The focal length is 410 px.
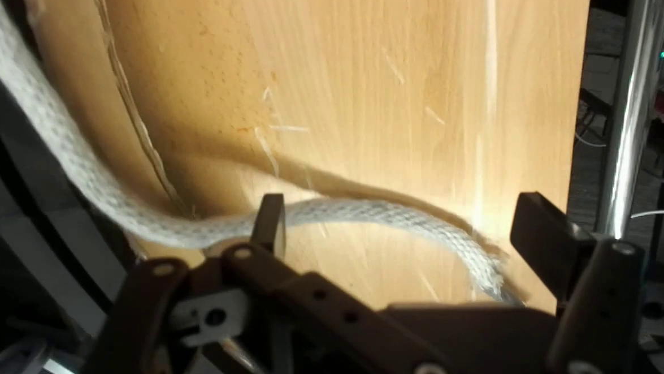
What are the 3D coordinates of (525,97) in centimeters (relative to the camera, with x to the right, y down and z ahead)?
(13.5, -6.3, 29.1)

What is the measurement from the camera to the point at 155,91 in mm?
288

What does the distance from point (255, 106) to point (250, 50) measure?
0.125 feet

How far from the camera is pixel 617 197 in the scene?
1.223 feet

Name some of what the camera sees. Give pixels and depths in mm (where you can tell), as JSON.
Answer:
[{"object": "metal rail", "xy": [631, 130], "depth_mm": 346}, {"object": "rope", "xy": [387, 213]}]

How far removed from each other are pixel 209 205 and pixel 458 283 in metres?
0.226

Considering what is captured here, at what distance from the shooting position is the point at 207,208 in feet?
1.111

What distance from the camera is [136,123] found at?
0.241m

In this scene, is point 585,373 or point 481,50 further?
point 481,50

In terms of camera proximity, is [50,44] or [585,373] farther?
[50,44]

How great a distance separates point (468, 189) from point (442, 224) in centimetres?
3.5

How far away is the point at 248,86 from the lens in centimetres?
28.6

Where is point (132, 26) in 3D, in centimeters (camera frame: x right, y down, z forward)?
(-12.7, -10.2, 26.6)

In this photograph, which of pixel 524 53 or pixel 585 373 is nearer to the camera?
pixel 585 373

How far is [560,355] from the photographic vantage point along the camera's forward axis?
0.235 ft

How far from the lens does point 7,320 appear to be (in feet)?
5.023

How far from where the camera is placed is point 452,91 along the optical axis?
28.9 centimetres

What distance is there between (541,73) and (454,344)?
25.5 cm
